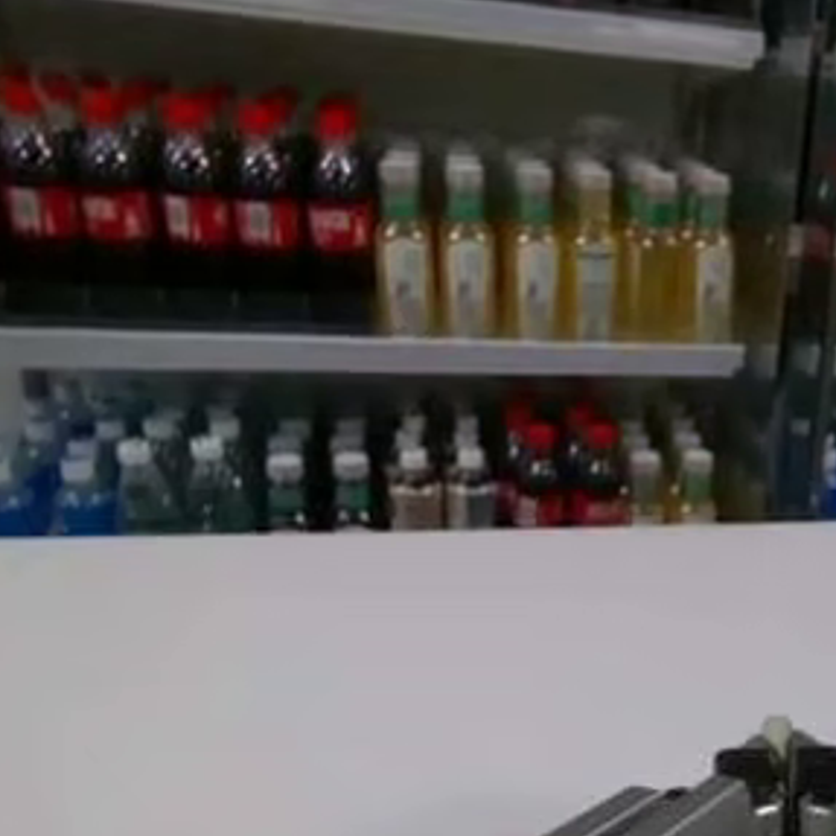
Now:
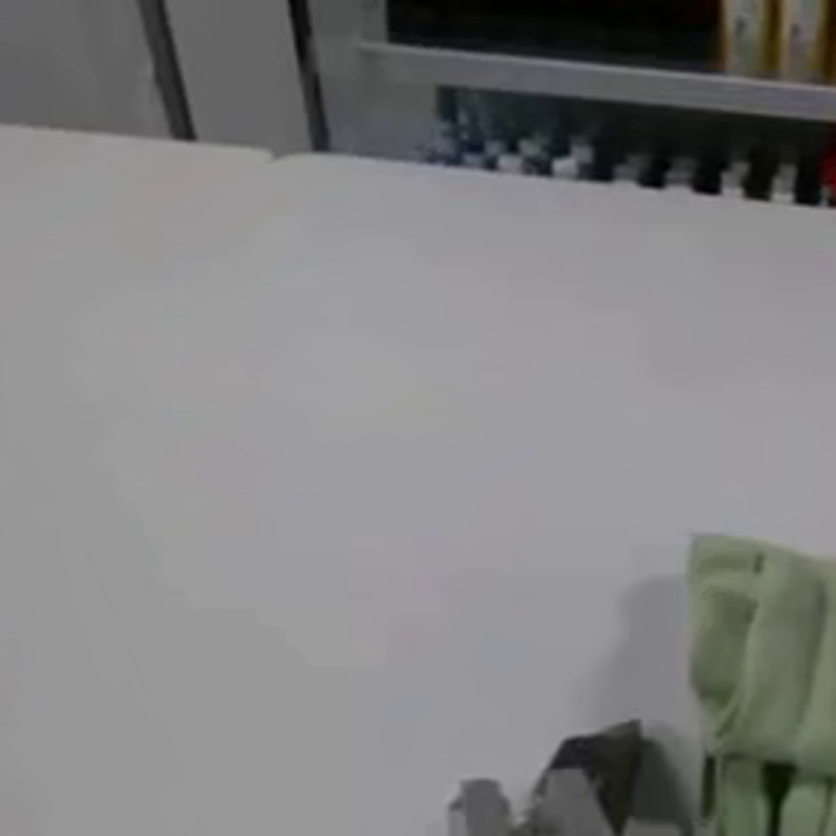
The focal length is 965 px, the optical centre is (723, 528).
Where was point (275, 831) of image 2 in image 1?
out of view
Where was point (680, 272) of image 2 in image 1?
[465, 662]
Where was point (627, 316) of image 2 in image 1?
[419, 758]
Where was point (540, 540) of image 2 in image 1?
out of view
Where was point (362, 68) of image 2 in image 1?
out of view
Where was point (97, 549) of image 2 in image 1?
out of view
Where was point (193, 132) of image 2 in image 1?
out of view
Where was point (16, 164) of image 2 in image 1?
out of view
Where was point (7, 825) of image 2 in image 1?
out of view
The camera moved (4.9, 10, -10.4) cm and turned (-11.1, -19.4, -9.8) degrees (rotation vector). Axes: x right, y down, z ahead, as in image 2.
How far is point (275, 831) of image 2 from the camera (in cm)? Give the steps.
Match in image 1: out of view, so can't triangulate
Depth by eye ≈ 21.8 cm
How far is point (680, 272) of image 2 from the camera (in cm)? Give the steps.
Match in image 1: (465, 662)
Lens distortion: small
Without the rotation = (465, 662) rotated by (11.1, 19.4, 9.8) degrees = (795, 455)
Disparity in y = 455 - 272 = 183 px
Pixels from centre = 455 - 528 = -73 px
Depth = (focal length * move down - pixels from centre * move ahead) / disparity = (965 * 10 - (-73) * (-10.4)) / 183 = (9650 - 759.2) / 183 = 8890.8 / 183 = 48.6 cm
